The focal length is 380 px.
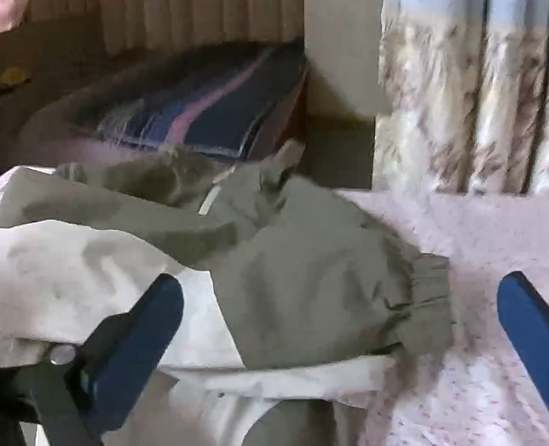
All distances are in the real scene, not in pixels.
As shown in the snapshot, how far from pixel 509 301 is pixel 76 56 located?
12.176 feet

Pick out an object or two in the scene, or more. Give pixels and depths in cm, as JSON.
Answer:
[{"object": "elastic cuff", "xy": [424, 301], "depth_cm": 23.4}, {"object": "pink floral sheet", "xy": [512, 251], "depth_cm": 36.8}]

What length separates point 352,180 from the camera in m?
1.992

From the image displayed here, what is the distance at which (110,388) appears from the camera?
7.8cm

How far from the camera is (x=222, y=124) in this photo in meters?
1.370

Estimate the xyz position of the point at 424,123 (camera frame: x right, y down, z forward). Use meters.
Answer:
(0.200, -0.132, 0.475)

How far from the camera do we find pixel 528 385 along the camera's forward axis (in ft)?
0.769

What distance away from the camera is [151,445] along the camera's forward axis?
0.749 ft

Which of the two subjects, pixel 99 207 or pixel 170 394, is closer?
pixel 170 394

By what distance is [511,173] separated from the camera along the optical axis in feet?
1.533

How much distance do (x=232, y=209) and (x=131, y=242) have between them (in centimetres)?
14.9

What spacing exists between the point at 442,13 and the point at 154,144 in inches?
47.76

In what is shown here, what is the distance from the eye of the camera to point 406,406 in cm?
24.9

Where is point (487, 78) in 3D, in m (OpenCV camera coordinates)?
(0.262, -0.176, 0.398)

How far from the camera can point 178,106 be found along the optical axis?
153.9 centimetres

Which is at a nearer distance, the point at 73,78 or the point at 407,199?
the point at 407,199

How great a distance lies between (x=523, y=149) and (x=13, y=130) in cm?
213.7

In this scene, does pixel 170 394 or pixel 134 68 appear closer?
pixel 170 394
